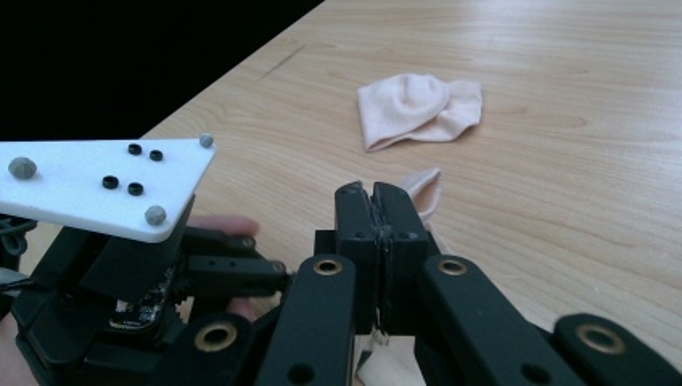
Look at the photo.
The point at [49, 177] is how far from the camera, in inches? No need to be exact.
4 in
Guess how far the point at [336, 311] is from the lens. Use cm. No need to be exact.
6 cm
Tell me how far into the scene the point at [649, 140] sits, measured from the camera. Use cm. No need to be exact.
23 cm
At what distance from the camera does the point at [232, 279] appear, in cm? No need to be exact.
17 cm
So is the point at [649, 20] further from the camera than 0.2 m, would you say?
Yes
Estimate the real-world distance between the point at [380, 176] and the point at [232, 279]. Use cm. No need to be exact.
14 cm
